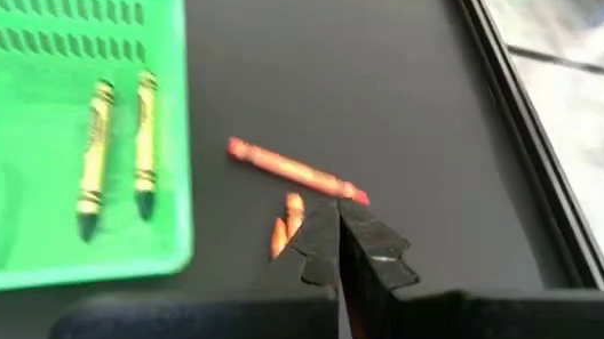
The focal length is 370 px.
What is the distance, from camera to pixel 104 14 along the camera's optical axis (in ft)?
0.646

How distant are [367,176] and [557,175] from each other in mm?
159

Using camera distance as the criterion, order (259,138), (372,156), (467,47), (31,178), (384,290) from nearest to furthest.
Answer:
(384,290) → (31,178) → (259,138) → (372,156) → (467,47)

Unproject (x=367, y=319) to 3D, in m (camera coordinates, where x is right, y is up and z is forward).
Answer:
(0.013, -0.029, 0.072)

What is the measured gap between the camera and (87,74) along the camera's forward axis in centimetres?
21.3

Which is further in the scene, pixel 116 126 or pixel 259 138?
pixel 259 138

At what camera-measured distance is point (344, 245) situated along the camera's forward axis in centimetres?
9.1

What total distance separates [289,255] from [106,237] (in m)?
0.142

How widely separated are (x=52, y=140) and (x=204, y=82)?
0.095 metres

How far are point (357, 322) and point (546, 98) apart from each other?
7.498ft

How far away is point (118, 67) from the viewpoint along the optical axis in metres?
0.222

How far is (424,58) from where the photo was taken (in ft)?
1.095

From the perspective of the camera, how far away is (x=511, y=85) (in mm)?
325

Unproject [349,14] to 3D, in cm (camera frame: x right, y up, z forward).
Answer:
(4.3, 14.0, 32.8)

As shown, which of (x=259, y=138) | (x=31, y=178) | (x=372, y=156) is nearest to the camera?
(x=31, y=178)

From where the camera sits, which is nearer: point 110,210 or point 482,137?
point 110,210

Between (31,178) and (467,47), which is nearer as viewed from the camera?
(31,178)

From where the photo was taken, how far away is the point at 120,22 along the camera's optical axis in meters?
0.203

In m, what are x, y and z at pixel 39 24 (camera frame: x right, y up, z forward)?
(-0.139, 0.077, 0.191)

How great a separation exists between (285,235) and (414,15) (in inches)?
10.66

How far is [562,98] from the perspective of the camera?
1.988 metres

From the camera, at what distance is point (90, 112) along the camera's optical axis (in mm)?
205

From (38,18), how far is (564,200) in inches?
14.27
